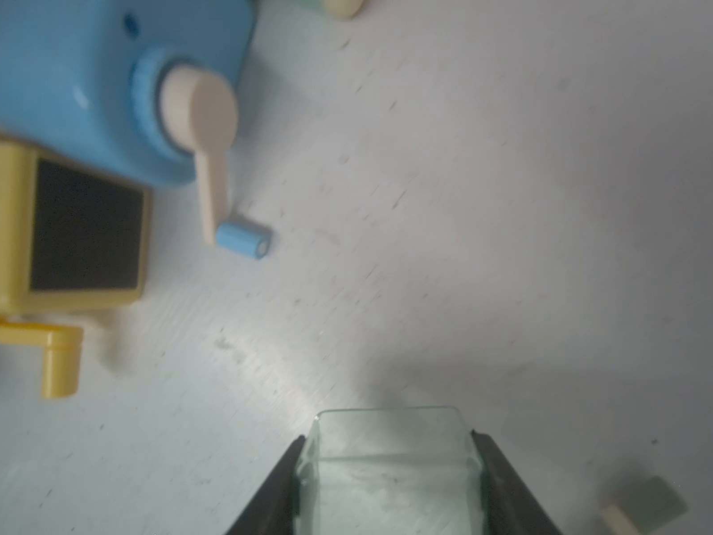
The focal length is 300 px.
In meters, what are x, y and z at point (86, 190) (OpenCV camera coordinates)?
(-0.099, -0.026, 0.114)

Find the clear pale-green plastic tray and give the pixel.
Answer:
[385, 467]

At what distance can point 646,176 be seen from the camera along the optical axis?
0.125m

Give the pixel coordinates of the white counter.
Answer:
(524, 232)

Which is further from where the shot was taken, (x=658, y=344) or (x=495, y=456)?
(x=658, y=344)

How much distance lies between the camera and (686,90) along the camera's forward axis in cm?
12.6

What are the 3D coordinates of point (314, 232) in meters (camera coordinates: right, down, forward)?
(-0.018, -0.014, 0.134)

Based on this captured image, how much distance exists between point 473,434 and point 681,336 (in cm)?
10.6

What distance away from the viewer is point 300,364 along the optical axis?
0.440 feet

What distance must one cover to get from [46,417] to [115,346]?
1.90 inches

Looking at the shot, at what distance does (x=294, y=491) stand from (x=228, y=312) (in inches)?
3.23

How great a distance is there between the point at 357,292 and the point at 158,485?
0.412 ft

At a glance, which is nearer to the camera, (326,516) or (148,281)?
(326,516)

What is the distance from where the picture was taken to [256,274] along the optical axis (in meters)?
0.136

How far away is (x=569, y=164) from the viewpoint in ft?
0.421

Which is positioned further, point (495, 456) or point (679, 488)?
point (679, 488)

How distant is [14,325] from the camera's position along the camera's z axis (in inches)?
4.72

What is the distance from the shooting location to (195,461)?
0.138 metres

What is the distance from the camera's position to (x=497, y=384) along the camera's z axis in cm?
12.6
